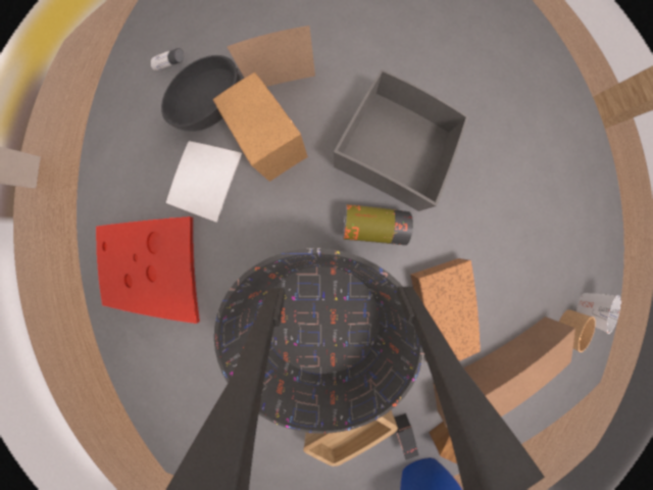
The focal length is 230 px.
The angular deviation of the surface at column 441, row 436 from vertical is 0°.
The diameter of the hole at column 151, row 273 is 21 millimetres.
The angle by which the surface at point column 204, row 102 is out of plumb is 90°.
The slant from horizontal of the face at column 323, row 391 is 76°.
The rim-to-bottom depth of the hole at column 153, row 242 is 5 millimetres.
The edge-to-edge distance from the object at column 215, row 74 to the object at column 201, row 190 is 12 millimetres.
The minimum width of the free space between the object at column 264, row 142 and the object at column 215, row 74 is 15 millimetres.
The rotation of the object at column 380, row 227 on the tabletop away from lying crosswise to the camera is 5°.
